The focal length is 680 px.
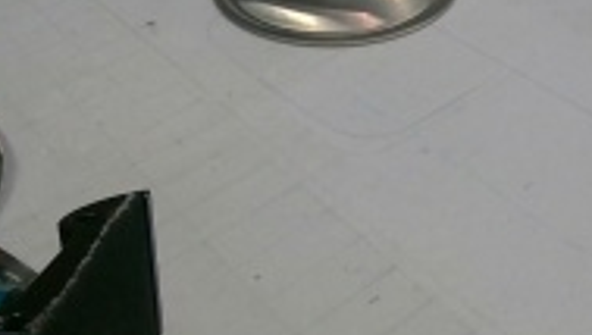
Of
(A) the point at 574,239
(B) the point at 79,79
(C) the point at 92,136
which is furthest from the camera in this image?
(B) the point at 79,79

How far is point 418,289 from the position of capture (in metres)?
0.245

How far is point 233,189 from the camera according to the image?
0.948 ft

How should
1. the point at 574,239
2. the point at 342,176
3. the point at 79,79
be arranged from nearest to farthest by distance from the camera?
the point at 574,239 < the point at 342,176 < the point at 79,79

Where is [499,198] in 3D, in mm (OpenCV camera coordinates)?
(84, 13, 277)

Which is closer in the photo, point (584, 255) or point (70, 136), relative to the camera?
point (584, 255)

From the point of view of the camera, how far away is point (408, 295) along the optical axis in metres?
0.244

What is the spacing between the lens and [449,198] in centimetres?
27.8

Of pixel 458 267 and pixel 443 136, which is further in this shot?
pixel 443 136

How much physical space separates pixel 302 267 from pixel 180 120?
108 millimetres

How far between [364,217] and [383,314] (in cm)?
4.8

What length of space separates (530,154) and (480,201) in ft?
0.126

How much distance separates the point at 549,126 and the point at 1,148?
9.90 inches

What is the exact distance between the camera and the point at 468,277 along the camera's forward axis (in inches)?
9.78

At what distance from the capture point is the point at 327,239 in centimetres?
26.5

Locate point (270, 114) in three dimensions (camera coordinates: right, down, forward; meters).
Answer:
(-0.011, -0.025, 0.325)

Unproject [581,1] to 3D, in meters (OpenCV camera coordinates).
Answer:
(0.162, -0.094, 0.386)

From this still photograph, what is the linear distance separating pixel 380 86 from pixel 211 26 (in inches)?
4.26

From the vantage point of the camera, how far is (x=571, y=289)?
24.1cm

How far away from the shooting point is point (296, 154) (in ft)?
0.995

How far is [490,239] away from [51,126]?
0.208m

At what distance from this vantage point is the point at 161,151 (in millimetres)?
310
